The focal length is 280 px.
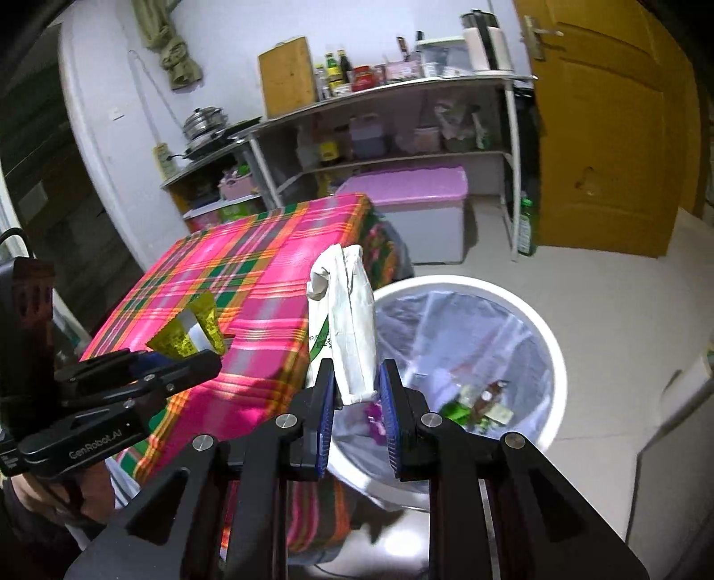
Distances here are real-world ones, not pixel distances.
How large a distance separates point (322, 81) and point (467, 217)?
1020 mm

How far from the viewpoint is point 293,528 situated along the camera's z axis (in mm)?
176

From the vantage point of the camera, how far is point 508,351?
0.27 metres

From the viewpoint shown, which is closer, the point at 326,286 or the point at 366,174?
the point at 326,286

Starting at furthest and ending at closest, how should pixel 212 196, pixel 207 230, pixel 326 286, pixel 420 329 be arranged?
pixel 212 196 > pixel 207 230 > pixel 420 329 > pixel 326 286

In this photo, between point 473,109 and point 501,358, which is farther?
point 473,109

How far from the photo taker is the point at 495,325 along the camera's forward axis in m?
0.28

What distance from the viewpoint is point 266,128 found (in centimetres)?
94.2

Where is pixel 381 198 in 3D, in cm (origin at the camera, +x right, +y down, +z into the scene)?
(9.5, -36.6, 94.0)

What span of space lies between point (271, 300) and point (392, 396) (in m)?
0.26

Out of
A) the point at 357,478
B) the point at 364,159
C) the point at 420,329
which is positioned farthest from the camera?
the point at 364,159

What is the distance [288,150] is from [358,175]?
379mm

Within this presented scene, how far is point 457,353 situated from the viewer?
1.089 ft

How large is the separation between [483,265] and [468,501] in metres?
1.10

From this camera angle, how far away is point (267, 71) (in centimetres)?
102.5

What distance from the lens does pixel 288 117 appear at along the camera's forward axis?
34.02 inches

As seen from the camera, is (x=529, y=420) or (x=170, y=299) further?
(x=170, y=299)

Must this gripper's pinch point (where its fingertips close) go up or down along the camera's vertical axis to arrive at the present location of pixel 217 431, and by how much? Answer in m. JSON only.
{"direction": "down", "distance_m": 0.080}

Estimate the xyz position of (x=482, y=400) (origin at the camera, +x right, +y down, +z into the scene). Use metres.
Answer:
(0.156, 0.123, 0.296)

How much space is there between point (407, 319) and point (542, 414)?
0.649 feet

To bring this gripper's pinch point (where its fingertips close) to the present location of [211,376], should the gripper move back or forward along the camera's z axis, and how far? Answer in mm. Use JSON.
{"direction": "forward", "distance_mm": 20}

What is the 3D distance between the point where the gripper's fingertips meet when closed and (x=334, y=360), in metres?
0.02

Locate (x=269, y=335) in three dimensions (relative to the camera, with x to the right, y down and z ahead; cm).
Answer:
(-9.0, 3.8, 27.8)

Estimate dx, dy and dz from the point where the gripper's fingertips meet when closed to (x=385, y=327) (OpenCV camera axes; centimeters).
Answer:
(3.6, -0.3, 20.3)

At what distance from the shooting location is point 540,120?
65.1 centimetres

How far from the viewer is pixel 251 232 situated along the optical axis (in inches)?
20.42

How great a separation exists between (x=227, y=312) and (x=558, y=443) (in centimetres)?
76.9
